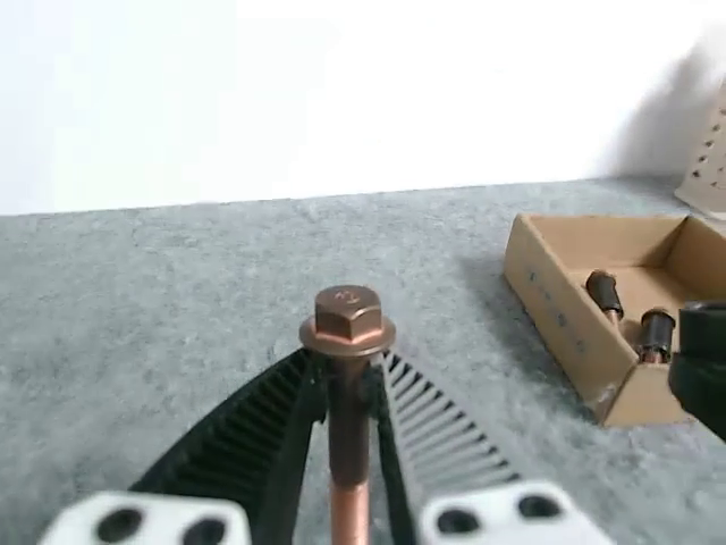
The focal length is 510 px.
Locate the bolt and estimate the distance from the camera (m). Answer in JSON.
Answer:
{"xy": [347, 330], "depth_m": 0.110}

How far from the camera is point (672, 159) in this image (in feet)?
1.947

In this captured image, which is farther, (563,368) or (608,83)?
(608,83)

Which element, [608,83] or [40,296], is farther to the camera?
[608,83]

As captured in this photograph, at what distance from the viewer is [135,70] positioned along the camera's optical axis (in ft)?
1.262

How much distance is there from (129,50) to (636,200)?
495 millimetres

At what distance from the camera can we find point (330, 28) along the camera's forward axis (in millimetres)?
407

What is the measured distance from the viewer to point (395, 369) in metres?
0.111

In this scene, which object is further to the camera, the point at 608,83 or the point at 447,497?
the point at 608,83

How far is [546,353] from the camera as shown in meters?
0.324

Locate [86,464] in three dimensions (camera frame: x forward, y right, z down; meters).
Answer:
(0.236, -0.126, 0.088)

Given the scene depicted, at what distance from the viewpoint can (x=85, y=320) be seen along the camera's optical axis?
31.8 cm

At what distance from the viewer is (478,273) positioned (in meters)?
0.398

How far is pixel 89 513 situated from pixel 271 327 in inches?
10.06

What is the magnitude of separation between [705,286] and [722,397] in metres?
0.295

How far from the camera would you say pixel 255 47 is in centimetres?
39.9

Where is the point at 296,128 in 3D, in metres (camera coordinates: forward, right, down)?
(0.444, -0.057, -0.125)

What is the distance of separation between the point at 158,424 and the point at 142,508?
0.662ft
